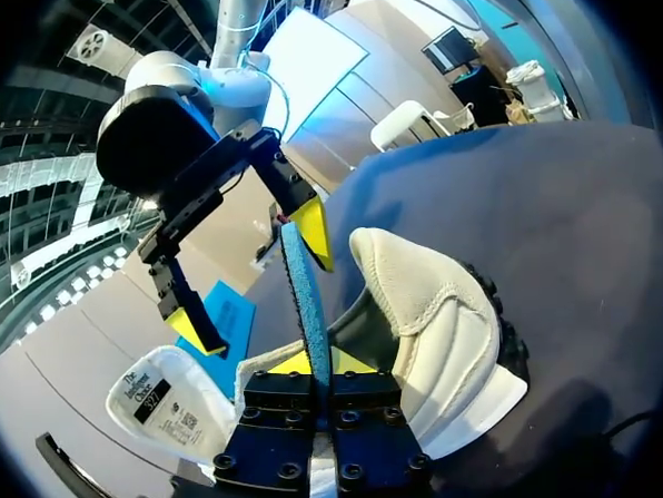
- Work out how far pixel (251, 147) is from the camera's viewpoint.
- 13.1 centimeters.
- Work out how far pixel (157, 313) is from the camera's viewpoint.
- 184.9 centimeters.
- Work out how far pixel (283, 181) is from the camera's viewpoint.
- 13.0 centimeters.
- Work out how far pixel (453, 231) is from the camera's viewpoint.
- 23.4 centimeters.
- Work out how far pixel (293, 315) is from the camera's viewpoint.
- 41.5 centimeters.
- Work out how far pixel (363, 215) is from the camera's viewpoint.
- 48.7 centimeters.
